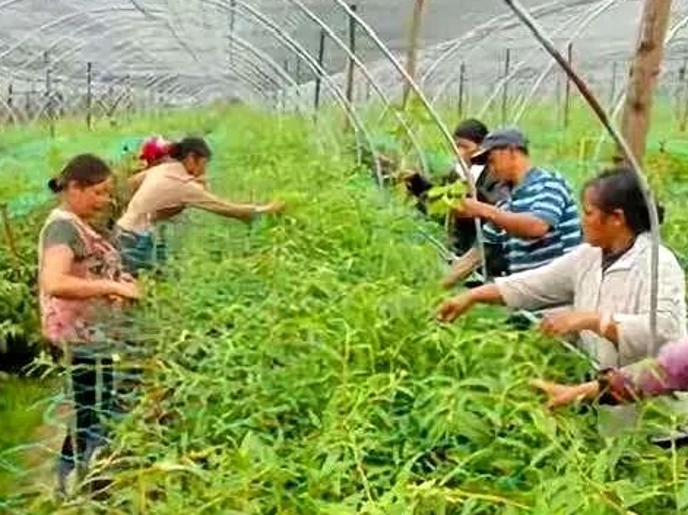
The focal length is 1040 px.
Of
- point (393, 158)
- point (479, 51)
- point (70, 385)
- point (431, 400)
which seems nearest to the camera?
point (431, 400)

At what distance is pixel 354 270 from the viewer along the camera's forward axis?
3608 mm

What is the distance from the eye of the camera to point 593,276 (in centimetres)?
274

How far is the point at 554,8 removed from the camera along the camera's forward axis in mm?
8246

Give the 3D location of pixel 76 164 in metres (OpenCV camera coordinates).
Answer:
(-0.95, -0.33, 3.74)

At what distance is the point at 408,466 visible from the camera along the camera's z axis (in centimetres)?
177

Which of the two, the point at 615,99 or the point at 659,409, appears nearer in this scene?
the point at 659,409

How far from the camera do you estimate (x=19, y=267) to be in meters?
6.05

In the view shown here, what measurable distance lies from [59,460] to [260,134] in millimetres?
9809

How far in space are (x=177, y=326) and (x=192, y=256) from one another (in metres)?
1.14

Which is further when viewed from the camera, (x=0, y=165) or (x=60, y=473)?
(x=0, y=165)

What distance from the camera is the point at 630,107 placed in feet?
9.43

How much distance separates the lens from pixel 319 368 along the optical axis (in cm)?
240

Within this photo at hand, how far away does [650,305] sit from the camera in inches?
89.6

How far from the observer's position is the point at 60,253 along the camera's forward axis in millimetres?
3588

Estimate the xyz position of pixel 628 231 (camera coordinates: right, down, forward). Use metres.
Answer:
(0.72, -0.07, 2.61)

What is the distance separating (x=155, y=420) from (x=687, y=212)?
12.3ft

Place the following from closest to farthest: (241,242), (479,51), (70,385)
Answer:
(70,385), (241,242), (479,51)

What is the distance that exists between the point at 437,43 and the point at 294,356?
360 inches

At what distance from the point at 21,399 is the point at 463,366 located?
3984mm

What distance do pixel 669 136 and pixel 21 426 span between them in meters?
9.73

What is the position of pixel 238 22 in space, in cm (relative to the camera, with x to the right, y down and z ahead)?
(-114, -255, 1126)

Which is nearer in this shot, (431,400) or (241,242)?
(431,400)
